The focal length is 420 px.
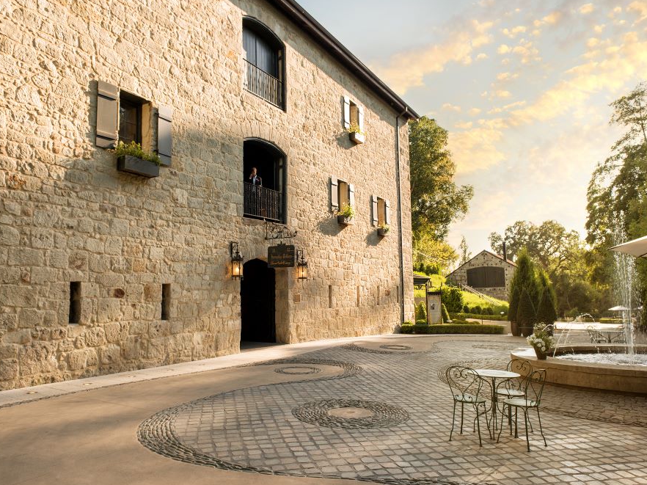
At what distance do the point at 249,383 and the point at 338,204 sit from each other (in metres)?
9.61

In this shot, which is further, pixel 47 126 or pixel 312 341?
pixel 312 341

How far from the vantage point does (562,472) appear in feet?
11.3

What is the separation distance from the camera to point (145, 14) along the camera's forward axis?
886 cm

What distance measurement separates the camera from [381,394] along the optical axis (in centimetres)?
609

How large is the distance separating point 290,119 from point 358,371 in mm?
8221

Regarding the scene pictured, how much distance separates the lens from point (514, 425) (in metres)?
4.57

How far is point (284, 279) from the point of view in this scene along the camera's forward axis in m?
12.4

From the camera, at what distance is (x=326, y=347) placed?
11.6m

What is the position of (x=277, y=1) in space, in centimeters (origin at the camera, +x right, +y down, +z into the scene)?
(-133, -698, 1233)

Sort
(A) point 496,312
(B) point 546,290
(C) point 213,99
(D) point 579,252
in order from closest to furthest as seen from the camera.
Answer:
1. (C) point 213,99
2. (B) point 546,290
3. (A) point 496,312
4. (D) point 579,252

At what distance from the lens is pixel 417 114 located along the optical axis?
21.4 m

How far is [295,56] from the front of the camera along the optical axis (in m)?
13.6

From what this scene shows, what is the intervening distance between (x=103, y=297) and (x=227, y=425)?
14.4ft

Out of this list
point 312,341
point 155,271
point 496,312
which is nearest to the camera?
point 155,271

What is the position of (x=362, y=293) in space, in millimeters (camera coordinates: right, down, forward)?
(1466, 1927, 16157)

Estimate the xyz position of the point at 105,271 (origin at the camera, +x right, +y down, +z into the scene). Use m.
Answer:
(-3.98, 0.54, 7.72)

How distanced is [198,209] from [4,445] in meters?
6.31

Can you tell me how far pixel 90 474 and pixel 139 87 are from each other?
7487 mm

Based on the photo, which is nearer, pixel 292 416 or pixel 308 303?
pixel 292 416

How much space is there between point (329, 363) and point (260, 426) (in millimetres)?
4546

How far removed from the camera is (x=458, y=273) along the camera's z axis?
41.3m

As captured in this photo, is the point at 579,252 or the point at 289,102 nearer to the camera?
the point at 289,102
